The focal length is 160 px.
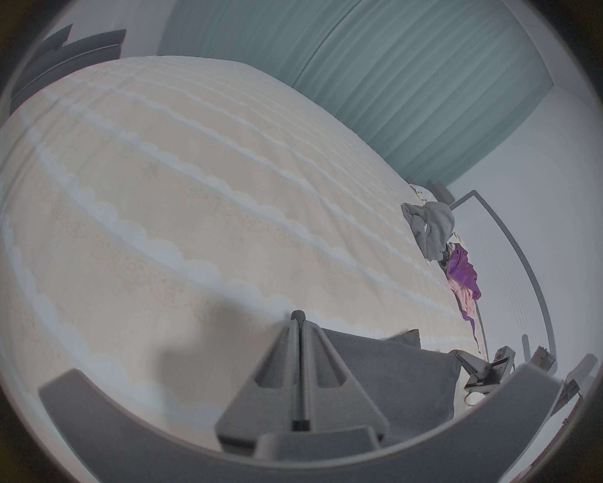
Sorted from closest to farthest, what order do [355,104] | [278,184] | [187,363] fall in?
1. [187,363]
2. [278,184]
3. [355,104]

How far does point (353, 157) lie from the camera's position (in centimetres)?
45.9

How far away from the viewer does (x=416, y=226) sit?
0.401 meters

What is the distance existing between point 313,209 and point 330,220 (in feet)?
0.085

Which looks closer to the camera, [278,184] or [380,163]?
[278,184]

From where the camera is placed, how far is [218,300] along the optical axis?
0.090m

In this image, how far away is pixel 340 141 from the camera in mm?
486

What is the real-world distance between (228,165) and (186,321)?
145 mm

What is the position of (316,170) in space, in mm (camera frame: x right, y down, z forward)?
(26, -114, 249)

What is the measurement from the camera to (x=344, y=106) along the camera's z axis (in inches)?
41.09

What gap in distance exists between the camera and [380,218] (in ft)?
0.996

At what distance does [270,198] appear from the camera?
0.159 metres

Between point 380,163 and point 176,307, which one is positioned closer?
point 176,307

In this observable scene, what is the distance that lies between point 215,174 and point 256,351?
14.9cm

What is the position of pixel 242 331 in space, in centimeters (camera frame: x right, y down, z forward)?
(-3.5, 5.4, 8.8)

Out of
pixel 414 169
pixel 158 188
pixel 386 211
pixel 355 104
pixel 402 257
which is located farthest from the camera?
pixel 414 169

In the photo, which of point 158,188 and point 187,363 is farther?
point 158,188

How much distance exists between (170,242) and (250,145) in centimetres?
16.2

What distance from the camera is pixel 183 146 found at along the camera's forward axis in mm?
130

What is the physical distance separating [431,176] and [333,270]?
1858mm

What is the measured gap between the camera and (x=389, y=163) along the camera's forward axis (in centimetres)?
131.5

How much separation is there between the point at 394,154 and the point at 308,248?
1.586 metres

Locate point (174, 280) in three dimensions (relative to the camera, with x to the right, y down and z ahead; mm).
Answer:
(-75, 23, 81)
